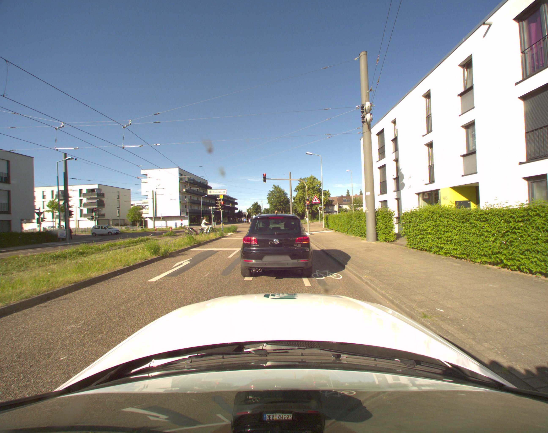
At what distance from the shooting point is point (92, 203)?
57997mm

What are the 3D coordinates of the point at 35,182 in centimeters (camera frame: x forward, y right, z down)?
(2228, -2631, -347)

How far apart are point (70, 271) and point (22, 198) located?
25.8m

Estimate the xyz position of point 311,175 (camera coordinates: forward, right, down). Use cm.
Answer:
(5122, 852, -990)

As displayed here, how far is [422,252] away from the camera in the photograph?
724cm

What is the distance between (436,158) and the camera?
1114 centimetres

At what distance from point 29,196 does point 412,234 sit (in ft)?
113

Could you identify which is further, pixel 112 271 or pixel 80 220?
pixel 80 220

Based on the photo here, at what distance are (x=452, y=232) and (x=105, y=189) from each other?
8015 cm

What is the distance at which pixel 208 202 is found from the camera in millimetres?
77220

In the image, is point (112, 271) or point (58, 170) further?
point (58, 170)

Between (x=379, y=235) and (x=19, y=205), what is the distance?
33.2 metres

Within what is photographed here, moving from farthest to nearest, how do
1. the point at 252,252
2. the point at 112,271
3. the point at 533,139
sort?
the point at 533,139, the point at 112,271, the point at 252,252

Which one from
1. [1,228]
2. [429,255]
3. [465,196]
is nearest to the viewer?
[429,255]

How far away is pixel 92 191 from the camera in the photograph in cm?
6090

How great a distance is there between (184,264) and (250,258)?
3.19 meters

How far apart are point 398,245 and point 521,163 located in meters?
4.92

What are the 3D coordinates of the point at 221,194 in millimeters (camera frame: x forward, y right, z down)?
(19638, -5426, -1985)

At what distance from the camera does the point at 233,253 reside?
29.5 ft

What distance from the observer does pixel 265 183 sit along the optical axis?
19817mm

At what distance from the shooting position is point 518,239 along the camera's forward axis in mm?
4503

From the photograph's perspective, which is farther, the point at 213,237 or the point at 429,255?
the point at 213,237

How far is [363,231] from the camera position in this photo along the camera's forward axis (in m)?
12.7
